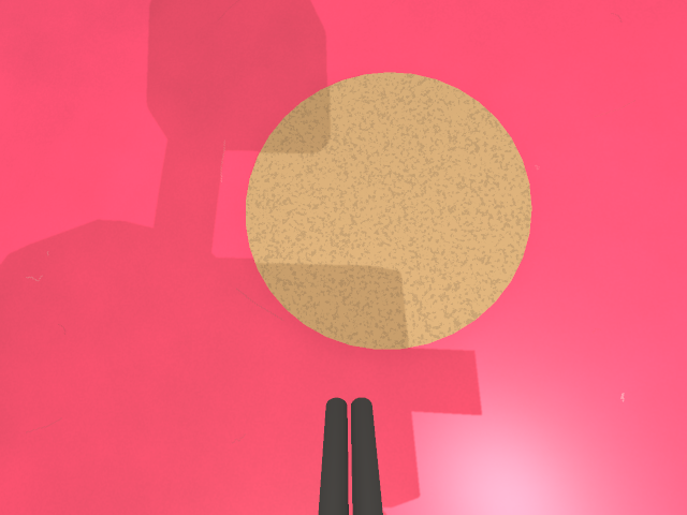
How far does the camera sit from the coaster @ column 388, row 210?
From the lens, the coaster @ column 388, row 210 is about 12.6 cm away.
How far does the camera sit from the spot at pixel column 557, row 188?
From the lens, the spot at pixel column 557, row 188 is about 12.5 cm away.
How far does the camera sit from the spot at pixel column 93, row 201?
From the lens, the spot at pixel column 93, row 201 is about 14.2 cm away.
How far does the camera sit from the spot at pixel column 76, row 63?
From the lens, the spot at pixel column 76, row 63 is about 15.0 cm away.
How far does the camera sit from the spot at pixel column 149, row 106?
From the lens, the spot at pixel column 149, row 106 is about 14.4 cm away.
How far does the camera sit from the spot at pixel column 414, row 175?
From the lens, the spot at pixel column 414, row 175 is about 12.6 cm away.
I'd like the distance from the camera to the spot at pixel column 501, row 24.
The spot at pixel column 501, row 24 sits 13.4 cm from the camera.
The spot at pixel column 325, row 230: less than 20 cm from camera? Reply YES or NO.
YES
